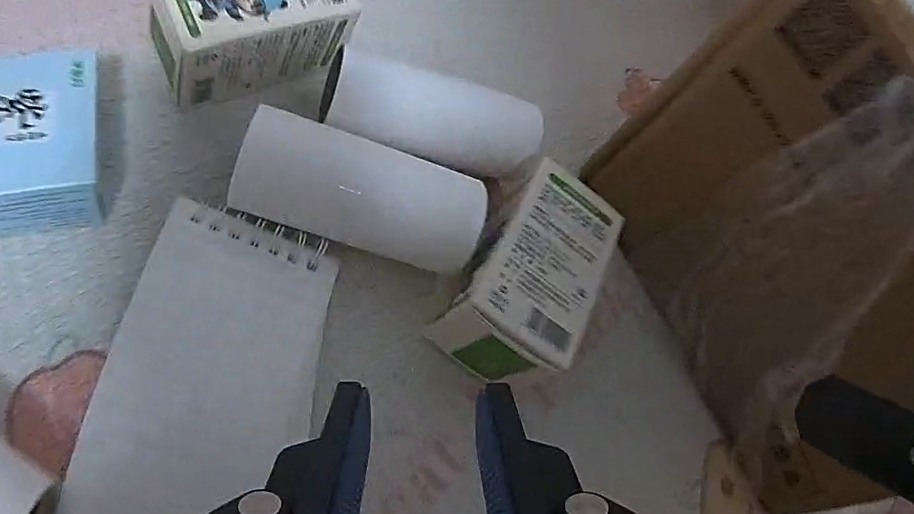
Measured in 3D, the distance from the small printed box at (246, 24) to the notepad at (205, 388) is 14.2 centimetres.
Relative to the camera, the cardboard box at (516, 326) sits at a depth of 20.2 centimetres.
